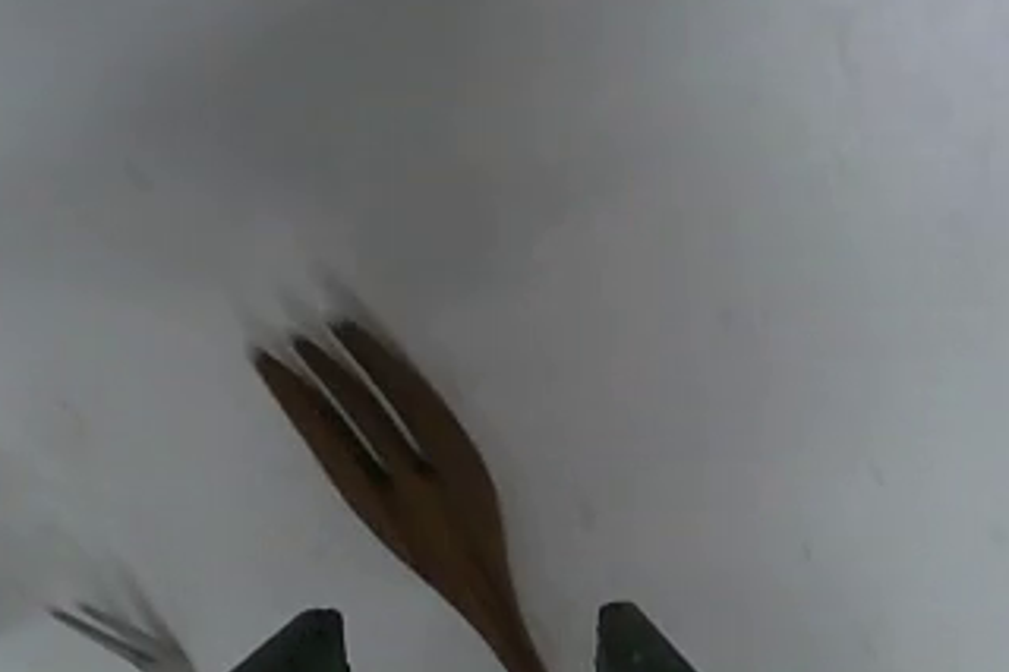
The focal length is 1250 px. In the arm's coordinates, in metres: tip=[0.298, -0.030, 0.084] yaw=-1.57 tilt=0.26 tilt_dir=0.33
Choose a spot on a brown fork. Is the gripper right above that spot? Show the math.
Brown fork: pixel (376, 427)
Spot straight below the gripper: (512, 369)
Offset right in the image ~ -0.022 m
Offset up in the image ~ -0.011 m
Image right, in the arm's axes = (cos(yaw), sin(yaw)) = (cos(-1.57), sin(-1.57)) = (0.001, -1.000)
Image up, in the arm's axes = (-sin(yaw), cos(yaw)) = (1.000, 0.001)
Move = offset right * image right + offset up * image up = -0.022 * (0.001, -1.000) + (-0.011) * (1.000, 0.001) = (-0.011, 0.022) m
Goal = tip + move = (0.298, -0.030) + (-0.011, 0.022) = (0.287, -0.008) m
Distance to move = sqrt((-0.011)**2 + 0.022**2) = 0.025 m
Lined up (within 0.02 m)? 0.025 >= 0.02, so no
